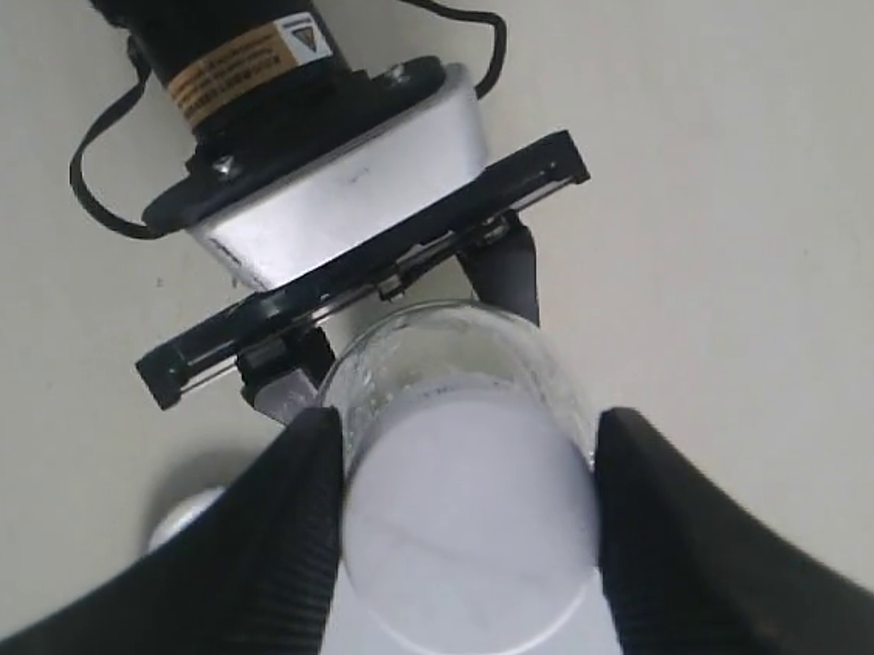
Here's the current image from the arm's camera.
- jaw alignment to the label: 5.3 cm to the left and 5.2 cm up.
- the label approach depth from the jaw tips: 13.9 cm.
